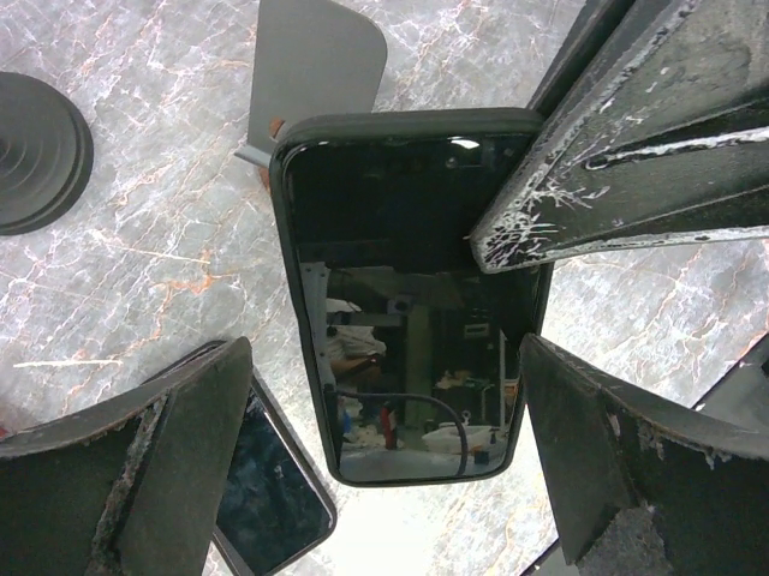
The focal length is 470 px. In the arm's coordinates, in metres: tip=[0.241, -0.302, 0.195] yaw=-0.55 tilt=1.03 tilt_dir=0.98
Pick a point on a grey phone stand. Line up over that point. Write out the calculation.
Grey phone stand: pixel (315, 72)
Where the gripper would land: (386, 348)
Error right in the picture ≈ -0.031 m
Error up in the picture ≈ 0.142 m
Picture right, in the arm's axes = (cos(yaw), sin(yaw)) = (cos(-0.55), sin(-0.55)) = (0.853, -0.523)
Picture up, in the arm's axes = (-sin(yaw), cos(yaw)) = (0.523, 0.853)
Move = error right × picture right + error up × picture up = -0.031 × (0.853, -0.523) + 0.142 × (0.523, 0.853) = (0.048, 0.137) m
Target = tip + move = (0.241, -0.302) + (0.048, 0.137) = (0.289, -0.165) m
Distance to move = √(0.048² + 0.137²) = 0.145 m
Lined up to begin with (within 0.02 m)? 0.145 ≥ 0.02, so no
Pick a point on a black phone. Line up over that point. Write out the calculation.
Black phone: pixel (409, 288)
Where the gripper would land: (386, 348)
Error right in the picture ≈ 0.006 m
Error up in the picture ≈ 0.017 m
Picture right, in the arm's axes = (cos(yaw), sin(yaw)) = (cos(-0.55), sin(-0.55)) = (0.853, -0.523)
Picture up, in the arm's axes = (-sin(yaw), cos(yaw)) = (0.523, 0.853)
Move = error right × picture right + error up × picture up = 0.006 × (0.853, -0.523) + 0.017 × (0.523, 0.853) = (0.014, 0.011) m
Target = tip + move = (0.241, -0.302) + (0.014, 0.011) = (0.255, -0.291) m
Distance to move = √(0.014² + 0.011²) = 0.018 m
Lined up to begin with (within 0.02 m)? 0.018 < 0.02, so yes
